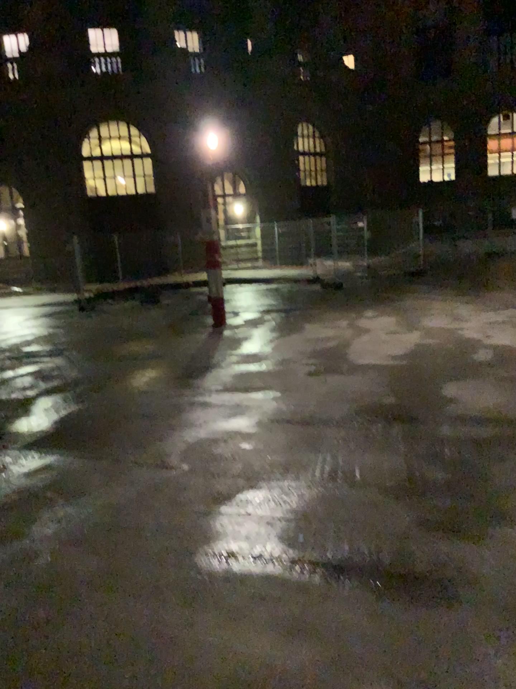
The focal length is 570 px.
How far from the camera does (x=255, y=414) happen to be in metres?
4.70

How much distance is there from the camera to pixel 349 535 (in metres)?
2.69

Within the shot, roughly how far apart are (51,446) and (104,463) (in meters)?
0.66

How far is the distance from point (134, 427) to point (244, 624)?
266 cm

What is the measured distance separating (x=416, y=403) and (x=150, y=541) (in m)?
2.66

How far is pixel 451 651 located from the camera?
1894 mm

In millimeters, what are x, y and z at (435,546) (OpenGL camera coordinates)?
(793, -930, -2547)

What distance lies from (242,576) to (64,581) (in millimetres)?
771

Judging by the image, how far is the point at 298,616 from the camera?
6.97ft

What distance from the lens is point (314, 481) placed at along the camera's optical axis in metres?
3.32

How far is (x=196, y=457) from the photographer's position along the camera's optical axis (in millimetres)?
3820

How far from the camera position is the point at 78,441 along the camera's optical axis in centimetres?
433

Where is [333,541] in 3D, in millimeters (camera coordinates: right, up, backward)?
(353, -942, -2648)

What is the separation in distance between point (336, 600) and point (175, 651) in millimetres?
634

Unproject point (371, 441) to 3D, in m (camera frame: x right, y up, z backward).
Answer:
(0.78, -0.72, -3.93)

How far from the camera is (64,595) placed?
237 cm

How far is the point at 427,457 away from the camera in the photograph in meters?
3.56

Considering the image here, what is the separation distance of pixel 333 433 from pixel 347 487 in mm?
938
